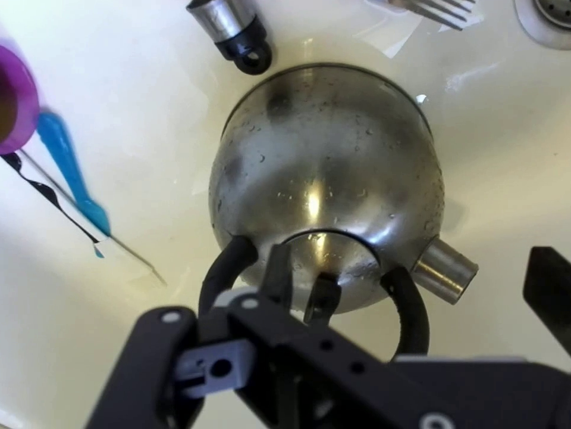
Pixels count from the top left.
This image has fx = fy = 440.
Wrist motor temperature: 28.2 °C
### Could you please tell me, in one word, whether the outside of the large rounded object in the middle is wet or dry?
Wet

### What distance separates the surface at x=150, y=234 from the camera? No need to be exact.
Around 0.47 m.

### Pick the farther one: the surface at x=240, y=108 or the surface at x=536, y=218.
It's the surface at x=536, y=218.

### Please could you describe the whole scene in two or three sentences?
A rounded metal kettle with a short spout sits on a pale, off-white surface, with black gripper parts in front of it. A fork is partly visible at the top, along with a metal-and-black object with a loop on its end. On the left are a blue utensil, a thin utensil and part of a pink round item.

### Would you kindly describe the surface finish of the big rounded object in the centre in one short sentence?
It has a smooth, shiny metallic finish with bright reflections.

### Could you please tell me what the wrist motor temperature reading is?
It is 28.2 °C.

